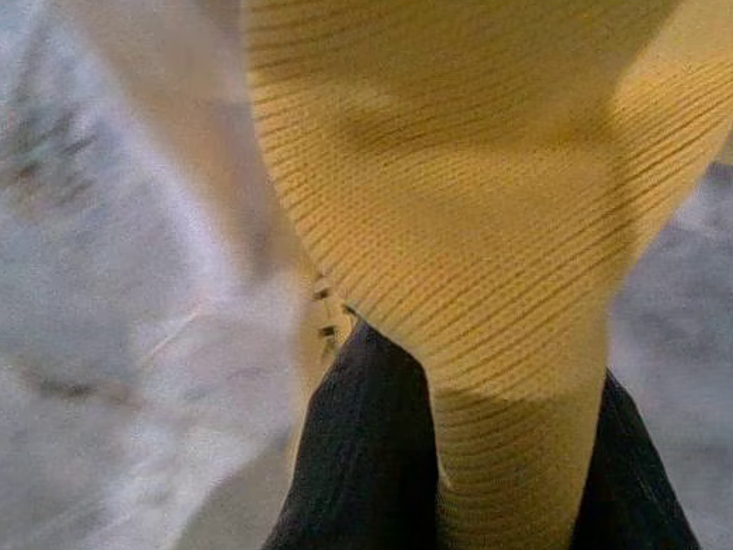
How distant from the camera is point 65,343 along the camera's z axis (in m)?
0.69

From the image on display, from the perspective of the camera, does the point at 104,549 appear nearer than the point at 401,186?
No

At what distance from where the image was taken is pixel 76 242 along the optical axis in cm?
72.4

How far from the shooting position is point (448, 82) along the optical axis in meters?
0.06

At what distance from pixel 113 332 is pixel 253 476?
0.782 feet

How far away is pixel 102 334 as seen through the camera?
692 millimetres

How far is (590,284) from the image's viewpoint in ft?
0.20

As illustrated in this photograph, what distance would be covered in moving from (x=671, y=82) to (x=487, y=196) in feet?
0.09

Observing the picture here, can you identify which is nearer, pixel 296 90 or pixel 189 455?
pixel 296 90

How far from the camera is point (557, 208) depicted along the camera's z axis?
0.201 feet

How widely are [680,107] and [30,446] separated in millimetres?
740

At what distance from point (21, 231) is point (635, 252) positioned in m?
0.81

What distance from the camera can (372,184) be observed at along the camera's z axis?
6.1 centimetres

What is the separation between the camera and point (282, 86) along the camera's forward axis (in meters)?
0.06

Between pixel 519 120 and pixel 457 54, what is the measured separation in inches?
0.40

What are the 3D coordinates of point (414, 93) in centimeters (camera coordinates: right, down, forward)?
(0.5, -2.0, 6.0)

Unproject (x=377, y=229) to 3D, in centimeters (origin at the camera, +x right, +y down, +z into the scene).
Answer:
(0.1, -0.5, 6.1)

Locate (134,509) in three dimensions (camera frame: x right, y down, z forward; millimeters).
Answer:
(-250, 253, 638)

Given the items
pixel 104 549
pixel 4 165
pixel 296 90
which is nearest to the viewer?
pixel 296 90

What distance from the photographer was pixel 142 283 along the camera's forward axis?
2.344ft

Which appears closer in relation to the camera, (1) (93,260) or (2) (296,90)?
(2) (296,90)

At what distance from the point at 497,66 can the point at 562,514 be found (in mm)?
48

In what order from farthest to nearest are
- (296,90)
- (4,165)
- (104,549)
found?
(4,165)
(104,549)
(296,90)
